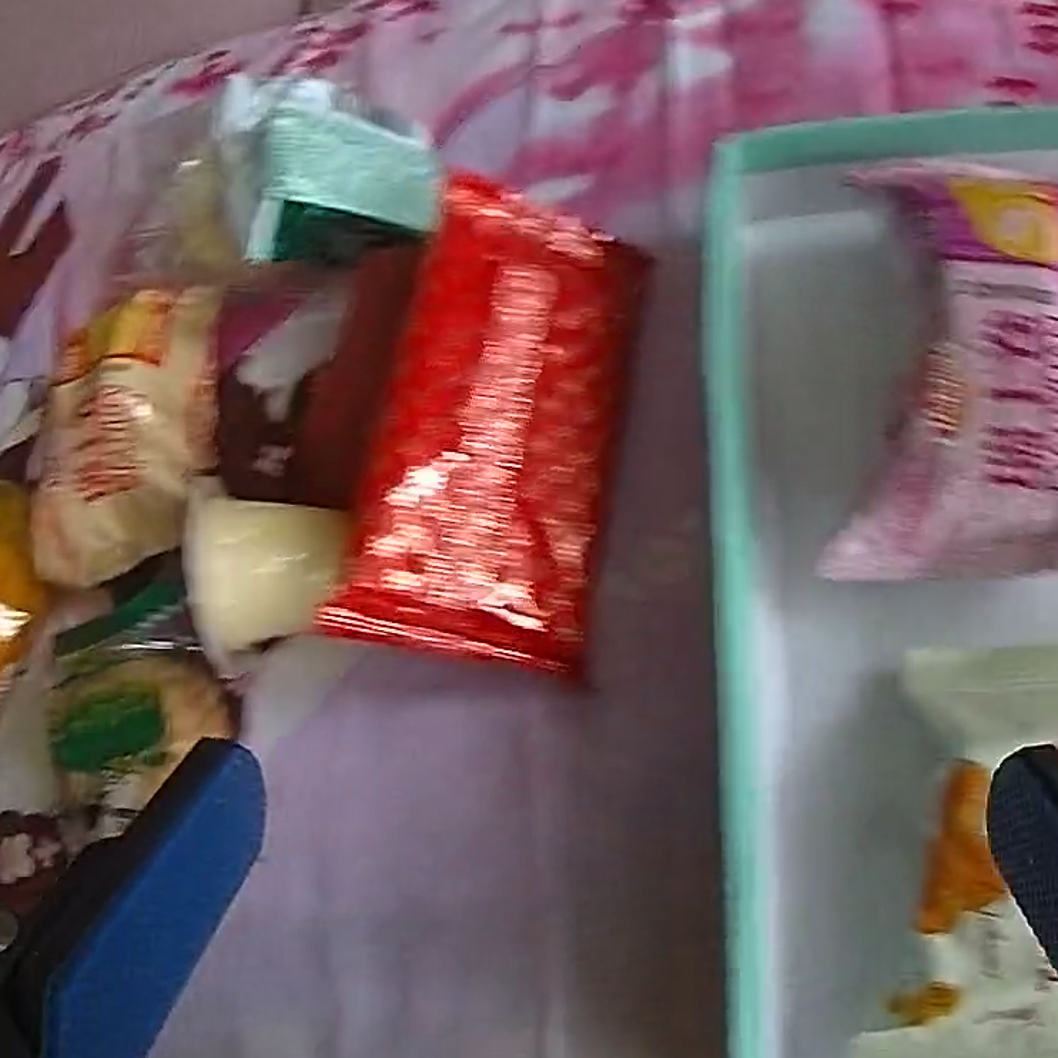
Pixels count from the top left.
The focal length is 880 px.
Prompt: Which vertical rule-of-thirds line is the pink packet at x=1003, y=479 farther from: left or right?
Response: left

Prompt: In Hebrew reading order, which of the pink packet at x=1003, y=479 or the red foil packet at x=488, y=472 would be read first?
Response: the pink packet

